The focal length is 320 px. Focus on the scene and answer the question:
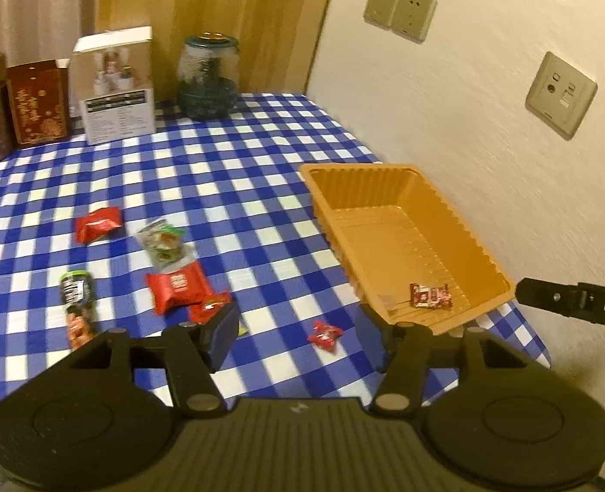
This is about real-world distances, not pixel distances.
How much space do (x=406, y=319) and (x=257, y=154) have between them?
1.190 ft

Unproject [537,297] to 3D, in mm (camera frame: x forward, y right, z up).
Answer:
(185, 169, -39)

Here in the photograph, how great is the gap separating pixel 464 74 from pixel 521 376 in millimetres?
491

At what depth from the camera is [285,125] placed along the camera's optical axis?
24.86 inches

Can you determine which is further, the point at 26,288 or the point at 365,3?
the point at 365,3

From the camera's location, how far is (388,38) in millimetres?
504

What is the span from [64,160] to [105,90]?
14.0 cm

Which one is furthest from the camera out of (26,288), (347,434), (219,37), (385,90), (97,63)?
(385,90)

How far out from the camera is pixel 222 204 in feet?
1.433

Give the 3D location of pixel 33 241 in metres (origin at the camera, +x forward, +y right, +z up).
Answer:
(0.314, -0.352, 0.001)

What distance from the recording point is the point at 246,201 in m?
0.451

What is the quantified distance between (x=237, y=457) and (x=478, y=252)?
425 mm

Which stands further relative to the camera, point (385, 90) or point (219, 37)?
point (385, 90)

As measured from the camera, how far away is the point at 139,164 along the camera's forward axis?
1.507 ft

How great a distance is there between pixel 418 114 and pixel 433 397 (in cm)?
44.6

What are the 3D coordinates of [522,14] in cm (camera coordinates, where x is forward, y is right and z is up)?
(27.8, 30.7, 31.3)

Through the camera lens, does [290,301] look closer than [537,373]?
No

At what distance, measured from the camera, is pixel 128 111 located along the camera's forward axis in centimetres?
46.6

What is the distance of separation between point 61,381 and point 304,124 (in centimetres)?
66.7

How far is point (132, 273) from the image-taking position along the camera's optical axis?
331 mm

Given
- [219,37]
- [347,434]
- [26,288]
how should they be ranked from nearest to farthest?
[347,434] → [26,288] → [219,37]

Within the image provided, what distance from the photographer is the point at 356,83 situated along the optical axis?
2.013ft

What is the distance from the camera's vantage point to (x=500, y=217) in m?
0.418
